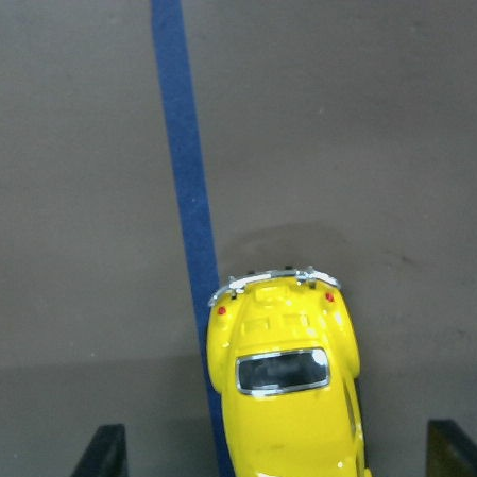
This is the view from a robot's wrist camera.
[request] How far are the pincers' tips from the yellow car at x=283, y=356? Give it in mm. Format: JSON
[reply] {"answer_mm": 39}
